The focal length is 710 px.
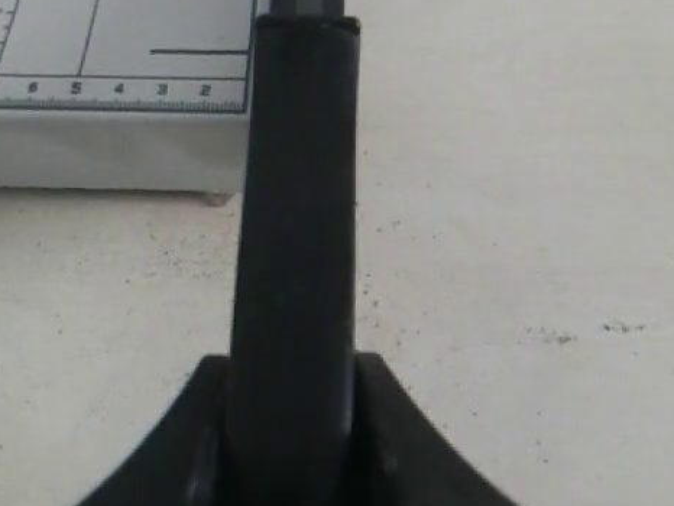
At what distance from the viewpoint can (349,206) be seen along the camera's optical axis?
0.105 metres

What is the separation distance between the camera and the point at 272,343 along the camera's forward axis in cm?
9.4

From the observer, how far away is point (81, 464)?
0.525 feet

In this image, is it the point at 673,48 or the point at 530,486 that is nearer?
the point at 530,486

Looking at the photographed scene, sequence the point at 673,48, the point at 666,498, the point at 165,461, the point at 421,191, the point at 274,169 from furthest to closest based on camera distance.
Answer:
the point at 673,48 → the point at 421,191 → the point at 666,498 → the point at 274,169 → the point at 165,461

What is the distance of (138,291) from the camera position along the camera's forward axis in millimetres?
179

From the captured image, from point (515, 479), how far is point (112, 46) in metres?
0.135

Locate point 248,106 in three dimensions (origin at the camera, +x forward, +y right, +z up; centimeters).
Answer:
(15.9, -2.0, 3.3)

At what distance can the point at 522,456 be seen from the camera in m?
0.163

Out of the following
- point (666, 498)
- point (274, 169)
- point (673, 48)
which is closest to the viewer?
point (274, 169)

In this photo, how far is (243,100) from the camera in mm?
160

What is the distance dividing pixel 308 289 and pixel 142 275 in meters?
0.095

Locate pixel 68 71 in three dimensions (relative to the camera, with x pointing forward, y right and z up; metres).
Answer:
(0.163, -0.063, 0.043)

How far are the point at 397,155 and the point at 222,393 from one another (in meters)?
0.117

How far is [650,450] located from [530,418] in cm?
2.6

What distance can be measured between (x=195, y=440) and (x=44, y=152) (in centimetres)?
11.1

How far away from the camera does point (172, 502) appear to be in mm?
73

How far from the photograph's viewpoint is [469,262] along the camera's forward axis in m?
0.184

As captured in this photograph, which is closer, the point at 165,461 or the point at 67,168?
the point at 165,461

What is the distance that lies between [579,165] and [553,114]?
18mm

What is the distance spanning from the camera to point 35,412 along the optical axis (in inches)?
6.49

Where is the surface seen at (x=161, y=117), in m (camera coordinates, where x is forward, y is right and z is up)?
(0.158, -0.040, 0.031)

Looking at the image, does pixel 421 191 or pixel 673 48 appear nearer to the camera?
pixel 421 191
